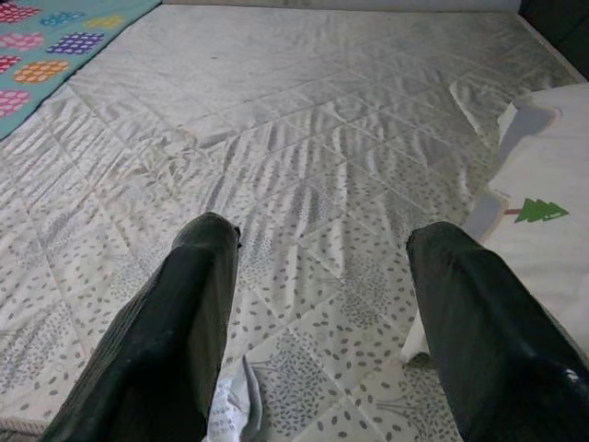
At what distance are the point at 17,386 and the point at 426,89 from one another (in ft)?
2.972

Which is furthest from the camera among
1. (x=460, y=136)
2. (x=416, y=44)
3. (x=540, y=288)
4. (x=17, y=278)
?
(x=416, y=44)

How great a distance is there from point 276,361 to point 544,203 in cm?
34.1

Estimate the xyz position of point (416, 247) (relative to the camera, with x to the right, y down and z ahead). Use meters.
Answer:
(0.032, 0.008, 0.100)

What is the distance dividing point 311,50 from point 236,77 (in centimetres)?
25.4

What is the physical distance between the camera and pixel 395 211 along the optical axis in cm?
58.5

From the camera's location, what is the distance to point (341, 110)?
804 mm

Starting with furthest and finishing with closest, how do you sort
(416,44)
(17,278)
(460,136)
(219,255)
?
(416,44) > (460,136) > (17,278) > (219,255)

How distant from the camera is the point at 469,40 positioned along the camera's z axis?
3.526ft

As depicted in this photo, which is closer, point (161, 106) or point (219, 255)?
point (219, 255)

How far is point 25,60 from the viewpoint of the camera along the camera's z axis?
980 millimetres

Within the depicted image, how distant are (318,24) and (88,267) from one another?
3.352 ft

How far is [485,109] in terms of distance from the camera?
0.814 m

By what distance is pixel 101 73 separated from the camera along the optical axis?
0.940 meters

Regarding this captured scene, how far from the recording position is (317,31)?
1133mm

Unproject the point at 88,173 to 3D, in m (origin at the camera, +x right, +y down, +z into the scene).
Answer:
(-0.367, -0.080, 0.655)

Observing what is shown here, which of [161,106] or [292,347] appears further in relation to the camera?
[161,106]

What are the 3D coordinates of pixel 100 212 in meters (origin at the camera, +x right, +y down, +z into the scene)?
(-0.308, -0.010, 0.585)

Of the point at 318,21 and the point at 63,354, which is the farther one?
the point at 318,21

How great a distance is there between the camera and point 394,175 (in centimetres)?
64.9

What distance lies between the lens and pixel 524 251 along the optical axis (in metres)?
0.377

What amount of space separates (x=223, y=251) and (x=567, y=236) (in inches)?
15.76

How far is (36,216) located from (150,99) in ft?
1.241
